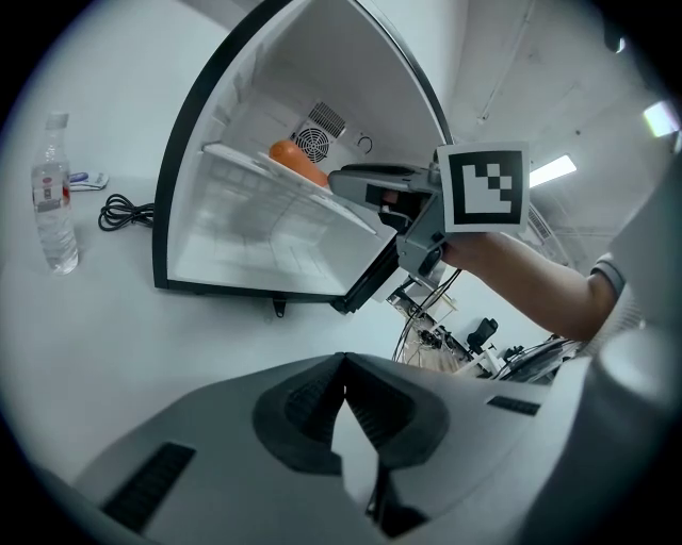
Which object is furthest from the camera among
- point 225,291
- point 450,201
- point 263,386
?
point 225,291

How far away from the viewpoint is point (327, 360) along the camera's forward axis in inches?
3.75

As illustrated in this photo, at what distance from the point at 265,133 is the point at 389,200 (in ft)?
1.039

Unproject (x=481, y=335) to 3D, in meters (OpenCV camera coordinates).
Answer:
(2.943, 1.303, 2.637)

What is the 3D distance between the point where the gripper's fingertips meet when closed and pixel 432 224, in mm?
115

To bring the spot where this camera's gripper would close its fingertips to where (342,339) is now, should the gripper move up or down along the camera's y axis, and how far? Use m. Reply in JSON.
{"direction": "down", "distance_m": 0.102}

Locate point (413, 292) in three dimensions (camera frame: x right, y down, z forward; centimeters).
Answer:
(142.6, 35.4, 300.0)

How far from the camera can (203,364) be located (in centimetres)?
15.9

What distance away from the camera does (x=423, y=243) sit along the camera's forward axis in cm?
13.4

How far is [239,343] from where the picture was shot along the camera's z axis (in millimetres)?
217

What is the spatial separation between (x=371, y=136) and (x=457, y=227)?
16.46 inches

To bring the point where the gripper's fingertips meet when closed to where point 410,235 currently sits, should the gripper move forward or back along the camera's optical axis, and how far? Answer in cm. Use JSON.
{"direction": "forward", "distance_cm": 2.7}

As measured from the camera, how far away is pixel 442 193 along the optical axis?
0.318 ft

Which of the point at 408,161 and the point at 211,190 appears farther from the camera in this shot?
the point at 408,161

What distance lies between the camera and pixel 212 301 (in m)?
0.233

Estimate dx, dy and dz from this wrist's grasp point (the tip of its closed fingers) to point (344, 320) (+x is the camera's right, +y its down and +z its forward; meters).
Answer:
(0.000, 0.073, 0.315)

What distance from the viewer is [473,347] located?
2711 millimetres

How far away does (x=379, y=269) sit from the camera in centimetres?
38.3

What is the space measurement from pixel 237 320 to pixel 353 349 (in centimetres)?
25.8

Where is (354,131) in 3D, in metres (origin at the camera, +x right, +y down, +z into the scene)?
(0.032, -0.362, 0.326)

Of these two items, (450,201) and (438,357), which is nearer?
(450,201)

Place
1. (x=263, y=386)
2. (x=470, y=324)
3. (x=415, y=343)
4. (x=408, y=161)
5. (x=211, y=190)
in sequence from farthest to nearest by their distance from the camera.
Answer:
(x=470, y=324), (x=415, y=343), (x=408, y=161), (x=211, y=190), (x=263, y=386)

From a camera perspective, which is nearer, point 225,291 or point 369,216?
point 225,291

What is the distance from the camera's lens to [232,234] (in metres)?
0.311

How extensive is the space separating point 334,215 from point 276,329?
0.363 metres

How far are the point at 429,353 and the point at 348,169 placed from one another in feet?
10.103

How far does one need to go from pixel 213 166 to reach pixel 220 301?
271 millimetres
